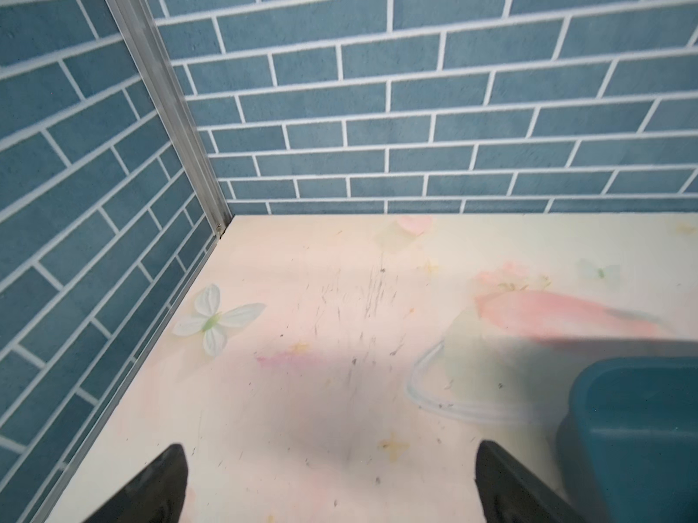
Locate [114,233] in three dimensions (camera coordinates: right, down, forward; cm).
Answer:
(-30.3, -3.4, 36.0)

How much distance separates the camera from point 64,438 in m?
0.29

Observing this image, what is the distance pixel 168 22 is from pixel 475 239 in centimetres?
49.1

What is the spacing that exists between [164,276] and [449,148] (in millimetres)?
460

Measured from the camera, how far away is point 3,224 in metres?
0.25

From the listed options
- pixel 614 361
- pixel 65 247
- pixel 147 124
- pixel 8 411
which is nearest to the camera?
pixel 614 361

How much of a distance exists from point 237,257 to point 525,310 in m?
0.39

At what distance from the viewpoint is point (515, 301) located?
34.9 centimetres

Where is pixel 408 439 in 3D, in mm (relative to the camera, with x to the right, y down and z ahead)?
(52, 147, 251)

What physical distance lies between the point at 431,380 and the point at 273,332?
0.600ft

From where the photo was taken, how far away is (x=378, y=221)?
47.8cm

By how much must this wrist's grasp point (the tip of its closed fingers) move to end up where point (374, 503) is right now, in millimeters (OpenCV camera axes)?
(27, 119, 129)

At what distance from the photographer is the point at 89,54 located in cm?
34.0

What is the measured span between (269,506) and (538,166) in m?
0.51

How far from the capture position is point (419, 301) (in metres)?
0.36

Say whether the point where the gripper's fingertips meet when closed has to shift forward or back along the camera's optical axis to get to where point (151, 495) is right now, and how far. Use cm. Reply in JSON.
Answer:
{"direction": "back", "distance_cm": 2.4}

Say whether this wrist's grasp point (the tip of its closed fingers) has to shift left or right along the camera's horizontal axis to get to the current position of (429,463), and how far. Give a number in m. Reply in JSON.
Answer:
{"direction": "right", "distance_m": 0.074}

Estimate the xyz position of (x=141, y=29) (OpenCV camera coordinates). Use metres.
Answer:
(-0.274, -0.285, 0.393)

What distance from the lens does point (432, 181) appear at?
484mm

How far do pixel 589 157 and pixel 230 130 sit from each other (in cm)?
52.1

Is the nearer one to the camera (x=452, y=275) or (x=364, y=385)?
(x=364, y=385)

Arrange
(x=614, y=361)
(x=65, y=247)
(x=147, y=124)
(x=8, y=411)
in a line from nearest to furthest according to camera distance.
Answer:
(x=614, y=361), (x=8, y=411), (x=65, y=247), (x=147, y=124)

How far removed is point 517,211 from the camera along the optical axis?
0.50m

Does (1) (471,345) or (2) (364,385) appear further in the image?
(1) (471,345)

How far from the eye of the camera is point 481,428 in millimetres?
254

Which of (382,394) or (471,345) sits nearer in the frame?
(382,394)

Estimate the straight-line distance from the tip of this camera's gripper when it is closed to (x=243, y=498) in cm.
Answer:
20.0
